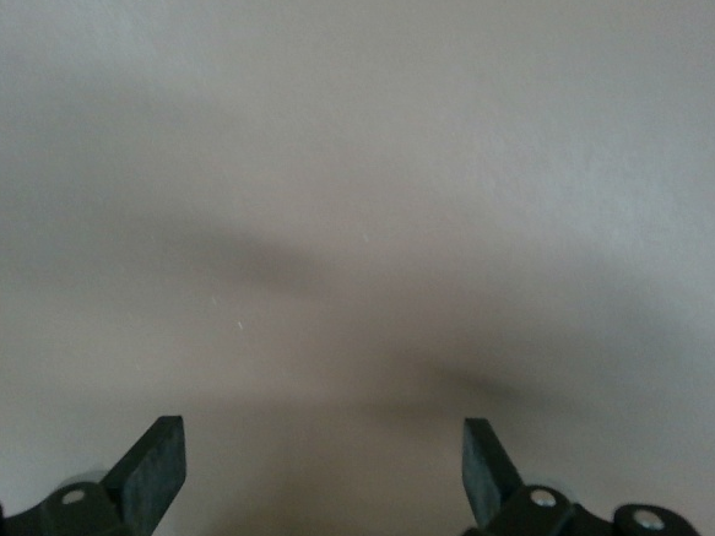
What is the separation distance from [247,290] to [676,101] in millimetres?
309

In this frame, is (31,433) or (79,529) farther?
(31,433)

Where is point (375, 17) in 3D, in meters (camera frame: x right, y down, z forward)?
(0.011, -0.154, 0.289)

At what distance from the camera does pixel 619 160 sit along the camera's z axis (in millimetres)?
313

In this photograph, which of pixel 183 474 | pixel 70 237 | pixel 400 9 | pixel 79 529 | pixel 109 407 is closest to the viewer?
pixel 79 529

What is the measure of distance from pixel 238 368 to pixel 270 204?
124 millimetres

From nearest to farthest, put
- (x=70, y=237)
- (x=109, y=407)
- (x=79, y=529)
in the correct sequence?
1. (x=79, y=529)
2. (x=70, y=237)
3. (x=109, y=407)

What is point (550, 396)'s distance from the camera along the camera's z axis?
14.13 inches

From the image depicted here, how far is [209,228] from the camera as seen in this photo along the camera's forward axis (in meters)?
0.322

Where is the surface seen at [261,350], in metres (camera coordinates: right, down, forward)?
(-0.070, 0.060, 0.345)

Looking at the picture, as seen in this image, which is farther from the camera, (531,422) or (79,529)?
(531,422)

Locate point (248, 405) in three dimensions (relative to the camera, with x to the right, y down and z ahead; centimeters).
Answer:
(-8.2, 10.3, 35.7)

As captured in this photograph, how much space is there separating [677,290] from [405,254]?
197mm

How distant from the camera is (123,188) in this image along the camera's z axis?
0.314 m

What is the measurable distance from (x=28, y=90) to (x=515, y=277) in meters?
0.344

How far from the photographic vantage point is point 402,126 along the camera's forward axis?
1.005 feet

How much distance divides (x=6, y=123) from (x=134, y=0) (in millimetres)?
116

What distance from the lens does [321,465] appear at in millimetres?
371

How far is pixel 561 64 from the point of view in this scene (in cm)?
29.7

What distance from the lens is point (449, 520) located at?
1.271 feet

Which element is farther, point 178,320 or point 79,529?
point 178,320

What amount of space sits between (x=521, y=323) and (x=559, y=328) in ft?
0.093

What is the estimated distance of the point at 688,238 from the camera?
328 millimetres
